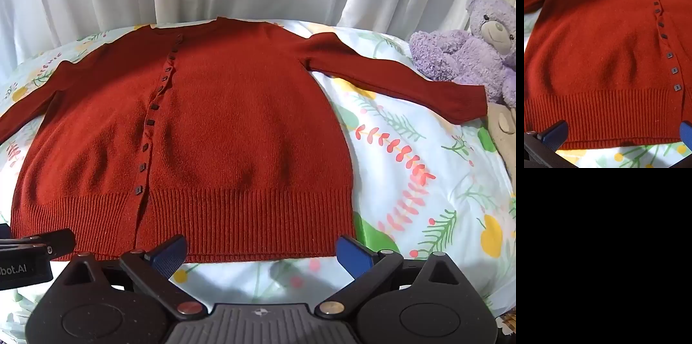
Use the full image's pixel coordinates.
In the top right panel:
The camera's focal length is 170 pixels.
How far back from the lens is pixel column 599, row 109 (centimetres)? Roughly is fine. Maybe 20 centimetres.
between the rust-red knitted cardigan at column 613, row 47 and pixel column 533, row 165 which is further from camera Looks like the rust-red knitted cardigan at column 613, row 47.
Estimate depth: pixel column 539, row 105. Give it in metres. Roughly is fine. Estimated at 0.20 metres.
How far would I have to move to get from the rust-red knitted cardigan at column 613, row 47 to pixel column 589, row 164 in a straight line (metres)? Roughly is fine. 0.15 metres
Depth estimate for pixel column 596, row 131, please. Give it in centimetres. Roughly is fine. 19 centimetres.
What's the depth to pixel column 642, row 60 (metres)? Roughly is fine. It's 0.23 metres away.
